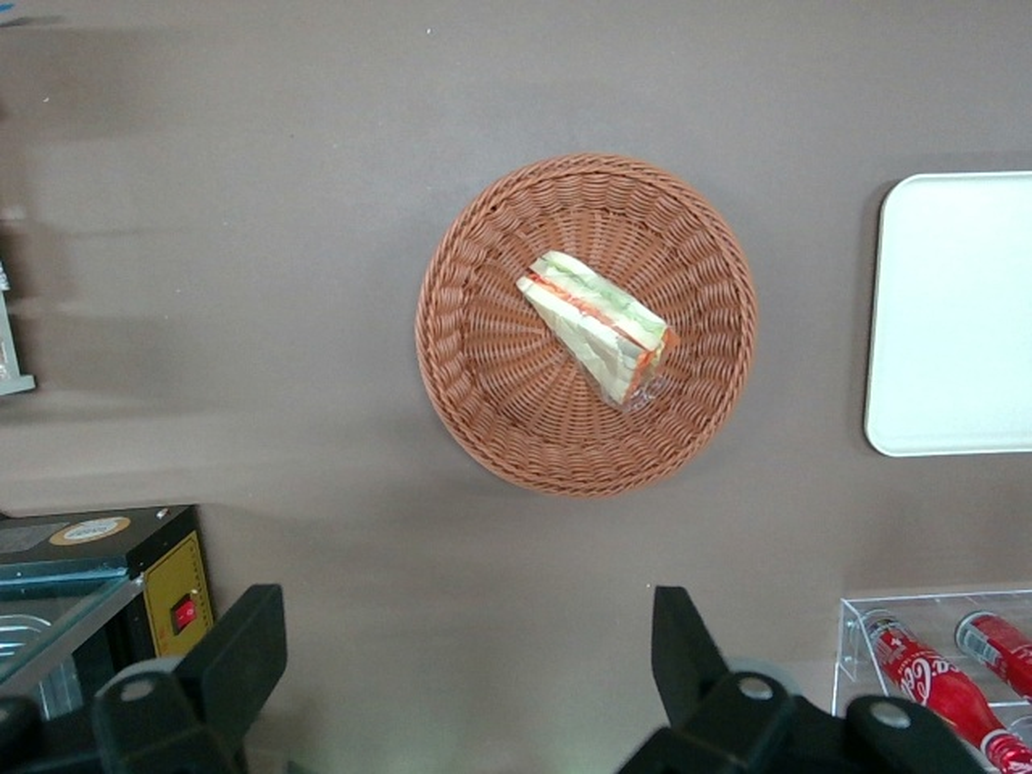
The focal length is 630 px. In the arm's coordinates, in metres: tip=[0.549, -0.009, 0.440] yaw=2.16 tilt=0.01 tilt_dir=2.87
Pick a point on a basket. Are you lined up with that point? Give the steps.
Basket: pixel (510, 394)
Going straight down, the gripper lands at: (499, 380)
Offset right in the image ≈ 0.009 m
Offset up in the image ≈ -0.013 m
Image right, in the arm's axes = (cos(yaw), sin(yaw)) = (cos(2.16), sin(2.16)) = (-0.556, 0.831)
Image up, in the arm's axes = (-sin(yaw), cos(yaw)) = (-0.831, -0.556)
Move = offset right × image right + offset up × image up = 0.009 × (-0.556, 0.831) + (-0.013) × (-0.831, -0.556) = (0.006, 0.015) m
New position = tip + move = (0.549, -0.009) + (0.006, 0.015) = (0.555, 0.006) m
Distance to move = √(0.006² + 0.015²) = 0.016 m
Lined up (within 0.02 m)? 0.016 < 0.02, so yes
